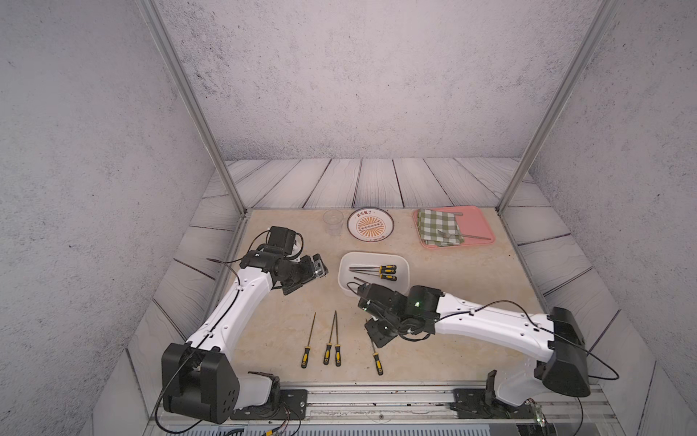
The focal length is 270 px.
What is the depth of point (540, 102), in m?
0.917
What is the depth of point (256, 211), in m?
1.250
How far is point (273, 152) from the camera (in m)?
1.057
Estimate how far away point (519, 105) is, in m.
0.922
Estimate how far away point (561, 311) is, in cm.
44.4
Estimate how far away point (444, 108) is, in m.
0.934
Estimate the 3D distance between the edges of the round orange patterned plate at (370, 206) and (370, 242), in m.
0.180
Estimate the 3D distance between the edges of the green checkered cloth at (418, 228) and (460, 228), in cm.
17.6
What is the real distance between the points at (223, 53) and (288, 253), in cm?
62.8
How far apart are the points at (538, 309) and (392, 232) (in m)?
0.574
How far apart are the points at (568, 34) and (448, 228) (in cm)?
69.3
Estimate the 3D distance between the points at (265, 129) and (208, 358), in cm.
80.5
